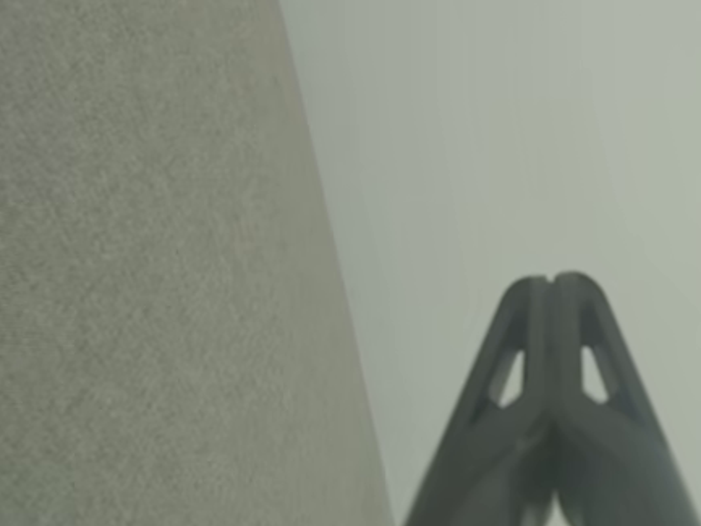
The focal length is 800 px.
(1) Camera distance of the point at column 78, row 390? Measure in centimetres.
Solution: 24.6 centimetres or so.
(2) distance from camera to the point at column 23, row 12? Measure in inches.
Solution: Roughly 8.9 inches from the viewpoint.
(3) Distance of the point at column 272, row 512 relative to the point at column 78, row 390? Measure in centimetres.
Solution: ~15.2 centimetres
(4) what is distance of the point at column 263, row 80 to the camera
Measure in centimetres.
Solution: Estimated at 38.9 centimetres.
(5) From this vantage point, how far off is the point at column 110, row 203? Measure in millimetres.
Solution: Roughly 260 millimetres.
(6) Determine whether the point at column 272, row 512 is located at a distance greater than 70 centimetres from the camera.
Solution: No
